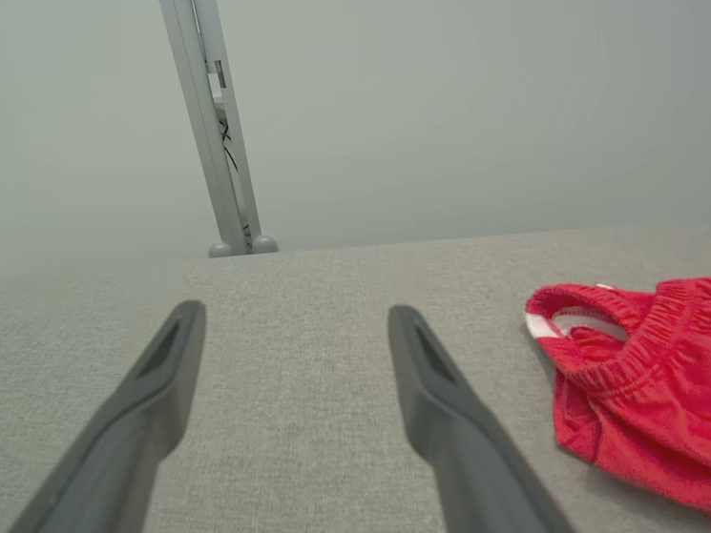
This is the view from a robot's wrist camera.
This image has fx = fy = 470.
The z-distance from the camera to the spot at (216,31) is 60 cm.
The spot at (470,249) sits 40 cm from the camera.
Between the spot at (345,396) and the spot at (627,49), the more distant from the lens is the spot at (627,49).
